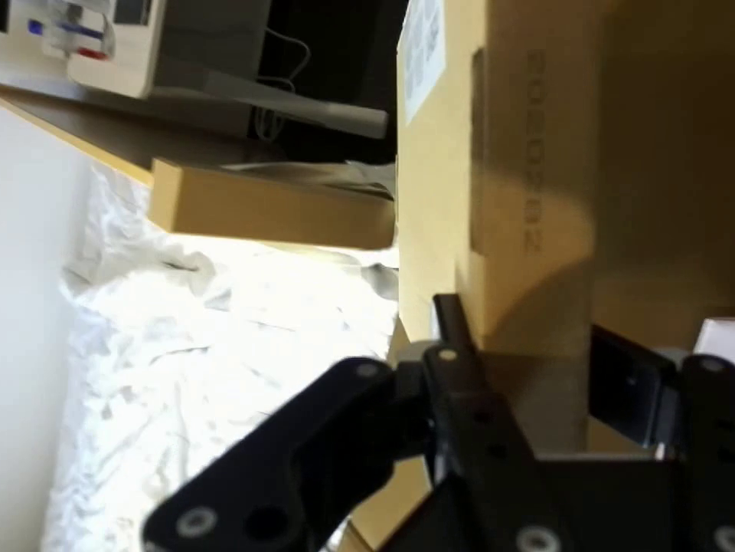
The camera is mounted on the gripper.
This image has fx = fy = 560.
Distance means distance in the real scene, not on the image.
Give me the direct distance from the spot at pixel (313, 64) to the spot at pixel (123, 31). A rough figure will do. My estimate is 788 mm.
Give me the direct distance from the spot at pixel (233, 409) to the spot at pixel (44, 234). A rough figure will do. My estimate is 1036 mm.
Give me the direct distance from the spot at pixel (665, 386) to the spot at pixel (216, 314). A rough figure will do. My estimate is 1040 mm.
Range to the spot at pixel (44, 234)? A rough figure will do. Estimated at 1708 mm.
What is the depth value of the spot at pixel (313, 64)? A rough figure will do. It's roughly 2039 mm from the lens.
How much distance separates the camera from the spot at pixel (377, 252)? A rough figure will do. 662 mm from the camera.
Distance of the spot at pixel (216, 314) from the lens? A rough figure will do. 1093 mm from the camera.
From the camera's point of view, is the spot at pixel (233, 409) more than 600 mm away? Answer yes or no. Yes.
